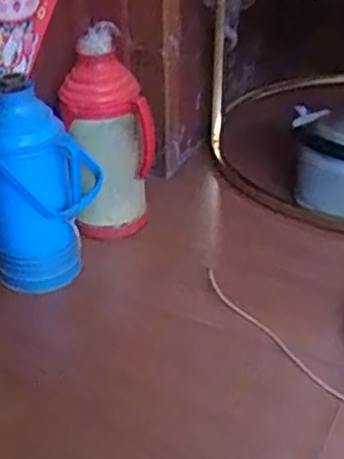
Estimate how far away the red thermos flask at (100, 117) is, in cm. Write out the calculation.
Opposite edges: (93, 23), (127, 235)
Real size ≈ 39.4 cm
Size in pixels = sqrt((127 - 93)^2 + (235 - 23)^2) = 215 px
Focal length ≈ 660 px
Distance = focal length * real size / size in pixels = 660 * 39.4 / 215 = 120.9 cm
